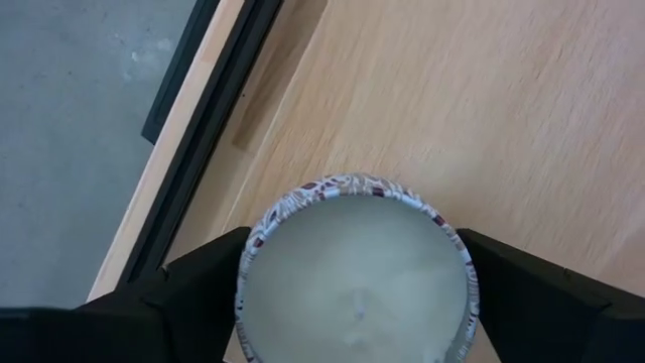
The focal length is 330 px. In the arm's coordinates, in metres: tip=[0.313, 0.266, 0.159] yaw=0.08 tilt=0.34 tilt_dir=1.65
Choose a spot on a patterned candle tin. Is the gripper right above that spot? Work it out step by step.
Patterned candle tin: pixel (355, 277)
Where the gripper would land: (355, 240)
Offset right in the image ≈ -0.002 m
Offset up in the image ≈ -0.004 m
Image right, in the arm's axes = (cos(yaw), sin(yaw)) = (cos(0.08), sin(0.08)) = (0.997, 0.080)
Image up, in the arm's axes = (-sin(yaw), cos(yaw)) = (-0.080, 0.997)
Move = offset right · image right + offset up · image up = -0.002 · (0.997, 0.080) + (-0.004) · (-0.080, 0.997) = (-0.002, -0.004) m
Target = tip + move = (0.313, 0.266) + (-0.002, -0.004) = (0.311, 0.262) m
Length of the move = √((-0.002)² + (-0.004)²) = 0.004 m
Lined up (within 0.02 m)? 0.004 < 0.02, so yes
